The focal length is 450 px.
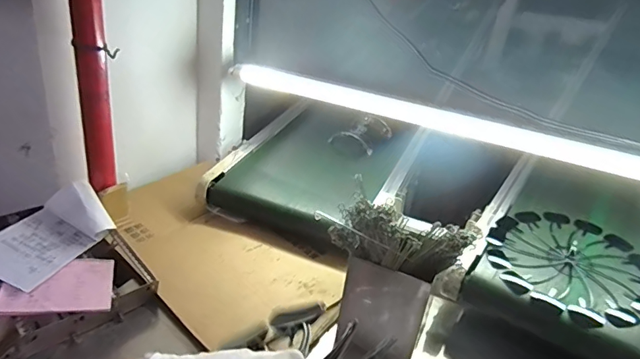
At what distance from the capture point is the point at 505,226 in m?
1.05

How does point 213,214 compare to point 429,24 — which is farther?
point 429,24

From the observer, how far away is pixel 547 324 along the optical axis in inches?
33.93

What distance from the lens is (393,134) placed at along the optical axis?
4.760 feet

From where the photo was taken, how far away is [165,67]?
3.916ft

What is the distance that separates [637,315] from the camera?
85.0 centimetres

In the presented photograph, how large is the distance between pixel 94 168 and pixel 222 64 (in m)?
0.47

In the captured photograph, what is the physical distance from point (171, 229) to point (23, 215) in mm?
317

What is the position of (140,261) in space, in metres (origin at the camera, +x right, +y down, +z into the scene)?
(-0.382, 0.173, 0.948)

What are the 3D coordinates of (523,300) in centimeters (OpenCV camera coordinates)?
(39.3, 23.5, 88.2)

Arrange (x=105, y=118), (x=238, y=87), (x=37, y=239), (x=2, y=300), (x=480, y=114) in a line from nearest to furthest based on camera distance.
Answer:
(x=2, y=300) < (x=37, y=239) < (x=105, y=118) < (x=238, y=87) < (x=480, y=114)

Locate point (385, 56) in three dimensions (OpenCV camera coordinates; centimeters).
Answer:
(25.6, -47.9, 178.0)

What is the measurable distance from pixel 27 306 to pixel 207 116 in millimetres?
742

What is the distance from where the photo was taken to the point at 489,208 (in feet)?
3.66

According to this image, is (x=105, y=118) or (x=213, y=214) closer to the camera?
(x=105, y=118)

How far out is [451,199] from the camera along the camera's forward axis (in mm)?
1563

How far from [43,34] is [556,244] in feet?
3.80

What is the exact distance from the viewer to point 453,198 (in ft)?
5.12

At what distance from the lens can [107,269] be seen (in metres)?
0.86

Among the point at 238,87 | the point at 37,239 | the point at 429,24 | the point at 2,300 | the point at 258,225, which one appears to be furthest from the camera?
the point at 429,24

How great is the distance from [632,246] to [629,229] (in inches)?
1.83

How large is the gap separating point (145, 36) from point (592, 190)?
3.771 feet

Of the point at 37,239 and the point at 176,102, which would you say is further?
the point at 176,102
